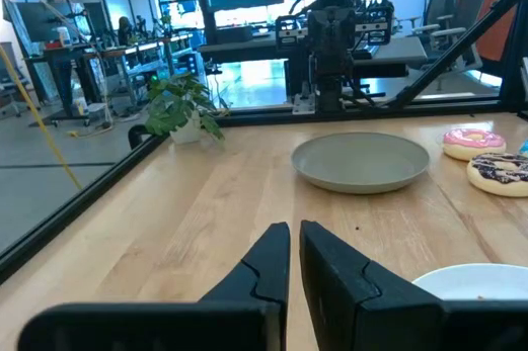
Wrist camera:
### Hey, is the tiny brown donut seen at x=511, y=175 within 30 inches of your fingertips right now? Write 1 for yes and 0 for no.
1

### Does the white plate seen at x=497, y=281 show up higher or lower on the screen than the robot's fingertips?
lower

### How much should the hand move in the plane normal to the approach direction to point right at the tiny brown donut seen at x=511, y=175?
11.3 inches to the right, then 3.1 inches down

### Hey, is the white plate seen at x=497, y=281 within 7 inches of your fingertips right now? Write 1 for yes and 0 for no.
0

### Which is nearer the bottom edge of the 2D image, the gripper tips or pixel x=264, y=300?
pixel x=264, y=300

